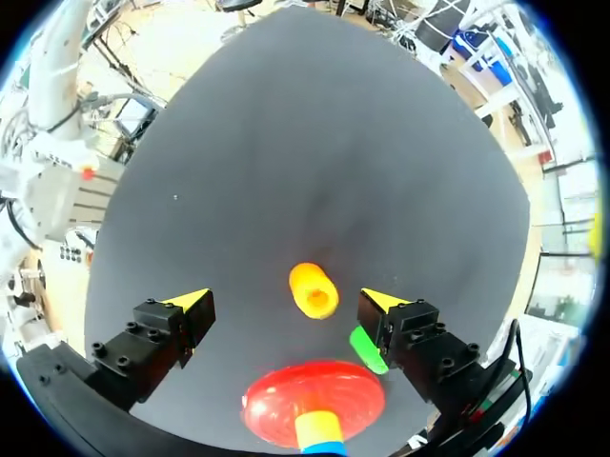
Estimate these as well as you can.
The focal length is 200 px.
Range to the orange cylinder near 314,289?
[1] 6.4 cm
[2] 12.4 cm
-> [2]
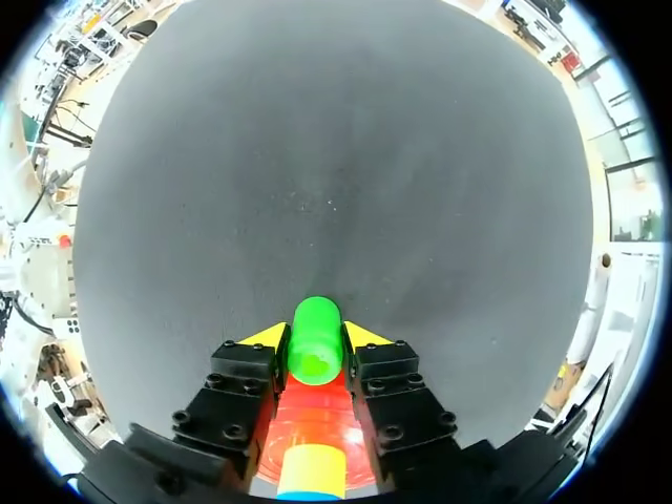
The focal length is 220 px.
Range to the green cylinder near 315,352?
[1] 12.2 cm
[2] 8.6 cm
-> [2]
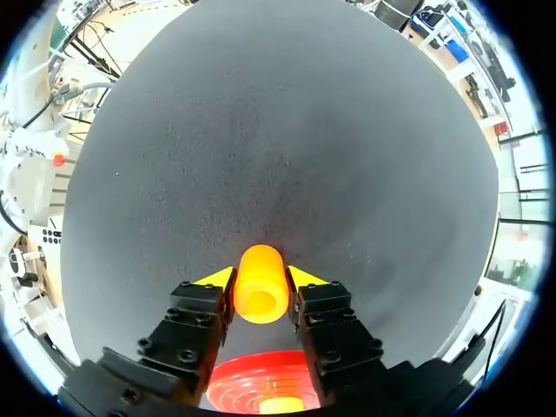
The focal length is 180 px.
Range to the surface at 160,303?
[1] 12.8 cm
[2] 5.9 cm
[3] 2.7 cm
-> [1]
